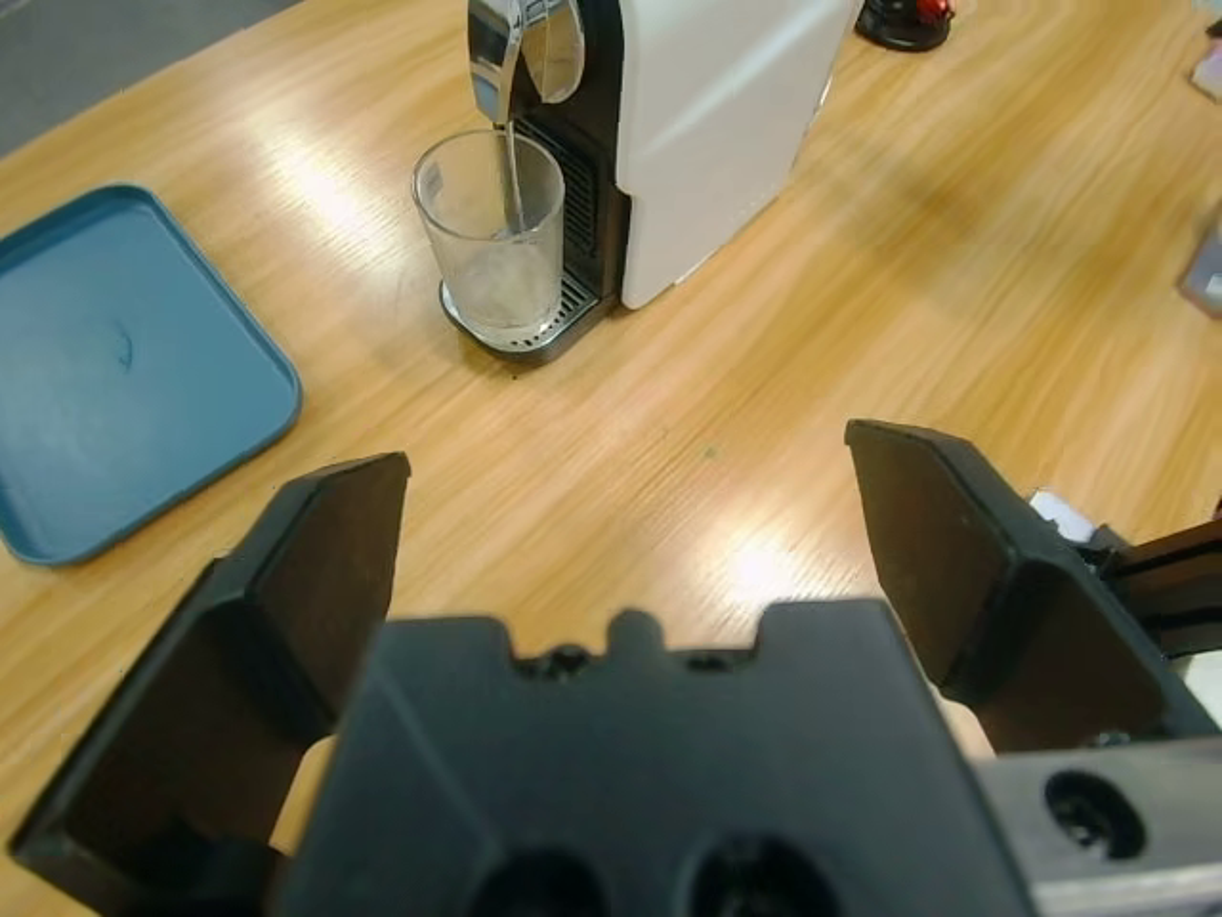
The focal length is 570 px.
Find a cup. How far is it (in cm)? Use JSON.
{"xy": [485, 186], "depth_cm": 31.2}
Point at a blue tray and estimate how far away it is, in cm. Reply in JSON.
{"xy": [142, 381], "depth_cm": 33.5}
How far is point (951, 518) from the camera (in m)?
0.087
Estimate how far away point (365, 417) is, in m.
0.343
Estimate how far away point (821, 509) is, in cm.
34.9
